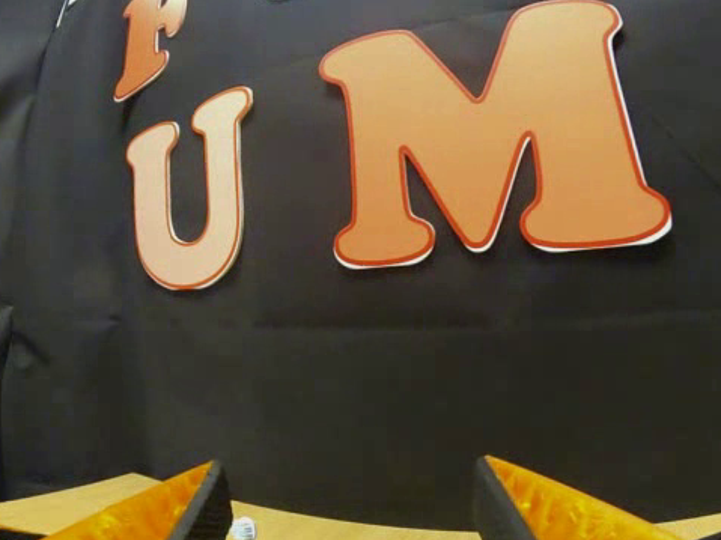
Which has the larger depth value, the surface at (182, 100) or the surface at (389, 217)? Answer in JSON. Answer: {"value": "surface at (182, 100)"}
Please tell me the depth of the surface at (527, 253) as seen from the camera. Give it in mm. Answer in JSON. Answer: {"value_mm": 457}
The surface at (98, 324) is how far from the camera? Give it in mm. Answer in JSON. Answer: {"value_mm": 767}
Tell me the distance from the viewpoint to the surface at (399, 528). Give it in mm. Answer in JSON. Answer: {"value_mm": 540}
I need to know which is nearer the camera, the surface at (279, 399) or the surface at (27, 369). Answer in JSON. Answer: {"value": "surface at (279, 399)"}
